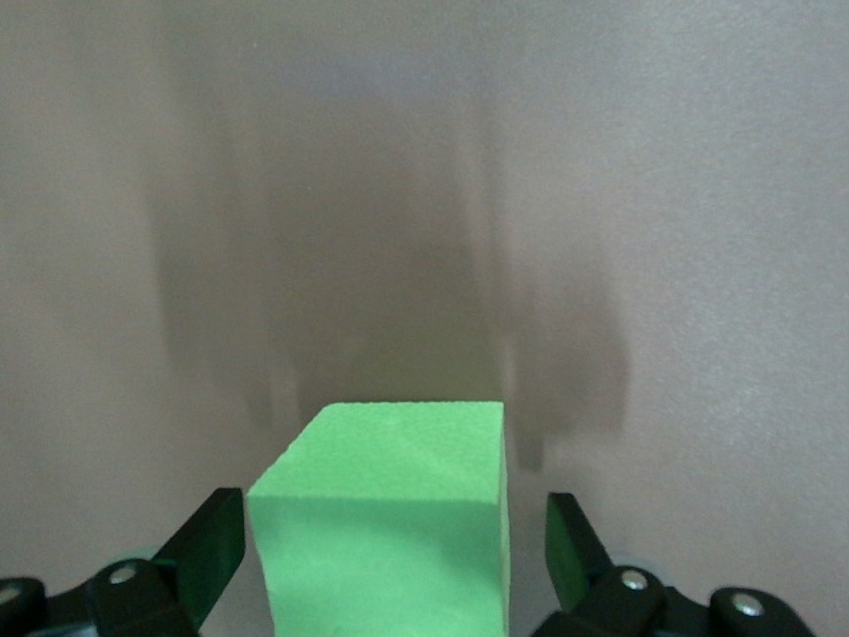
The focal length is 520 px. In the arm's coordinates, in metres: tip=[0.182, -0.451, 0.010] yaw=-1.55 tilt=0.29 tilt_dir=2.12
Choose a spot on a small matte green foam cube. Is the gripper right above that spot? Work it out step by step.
Small matte green foam cube: pixel (378, 514)
Going straight down, the gripper lands at: (396, 518)
Offset right in the picture ~ 0.011 m, ignoring height (the point only appears left of the landing spot because of the viewpoint)
Offset up in the picture ~ 0.032 m
Picture right, in the arm's axes = (cos(yaw), sin(yaw)) = (cos(-1.55), sin(-1.55)) = (0.021, -1.000)
Picture up, in the arm's axes = (-sin(yaw), cos(yaw)) = (1.000, 0.021)
Move = offset right * picture right + offset up * picture up = 0.011 * (0.021, -1.000) + 0.032 * (1.000, 0.021) = (0.032, -0.010) m
Goal = tip + move = (0.182, -0.451) + (0.032, -0.010) = (0.214, -0.461) m
Length of the move = sqrt(0.032**2 + (-0.010)**2) = 0.034 m
Lined up (within 0.02 m)? 0.034 >= 0.02, so no
